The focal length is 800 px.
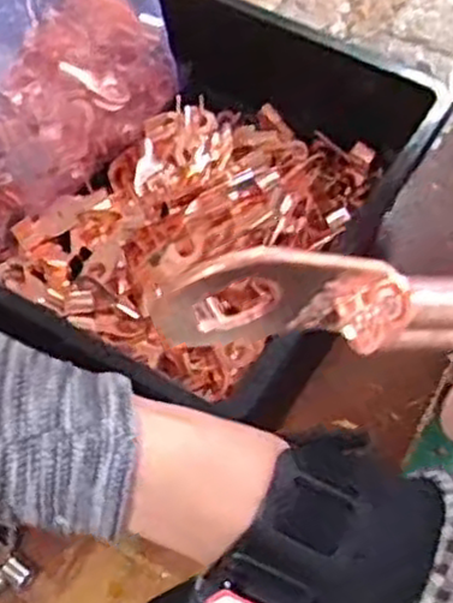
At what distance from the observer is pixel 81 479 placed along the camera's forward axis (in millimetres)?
243

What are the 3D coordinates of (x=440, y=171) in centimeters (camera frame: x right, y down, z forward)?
(12.6, -7.5, 51.6)

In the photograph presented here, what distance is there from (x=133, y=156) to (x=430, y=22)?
0.241 meters

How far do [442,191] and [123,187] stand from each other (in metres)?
0.192

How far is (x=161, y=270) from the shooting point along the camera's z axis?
438 mm

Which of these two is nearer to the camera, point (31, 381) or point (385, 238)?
point (31, 381)

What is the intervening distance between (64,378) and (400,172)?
0.257m

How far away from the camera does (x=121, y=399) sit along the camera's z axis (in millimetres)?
244

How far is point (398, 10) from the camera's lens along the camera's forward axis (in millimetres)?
602

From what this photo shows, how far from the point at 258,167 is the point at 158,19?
0.100m

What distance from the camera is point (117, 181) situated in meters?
0.478

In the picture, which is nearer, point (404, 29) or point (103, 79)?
point (103, 79)

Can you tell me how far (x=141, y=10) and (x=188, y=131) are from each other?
69 mm

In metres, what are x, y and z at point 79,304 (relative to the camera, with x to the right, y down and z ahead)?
(-0.079, 0.002, 0.430)

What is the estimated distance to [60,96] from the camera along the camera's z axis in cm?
45.4

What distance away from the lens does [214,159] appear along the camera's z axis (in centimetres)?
48.4

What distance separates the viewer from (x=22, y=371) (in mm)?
244

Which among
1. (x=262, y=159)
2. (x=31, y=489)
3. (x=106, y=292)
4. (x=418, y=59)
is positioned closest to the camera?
(x=31, y=489)

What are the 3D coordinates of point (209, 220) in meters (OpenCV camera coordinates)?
(-0.010, -0.043, 0.455)

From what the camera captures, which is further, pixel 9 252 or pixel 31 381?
pixel 9 252

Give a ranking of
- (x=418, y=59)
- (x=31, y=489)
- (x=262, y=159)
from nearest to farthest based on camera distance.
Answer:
(x=31, y=489) → (x=262, y=159) → (x=418, y=59)

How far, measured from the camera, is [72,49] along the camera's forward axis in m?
0.464

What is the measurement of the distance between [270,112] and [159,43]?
79 millimetres
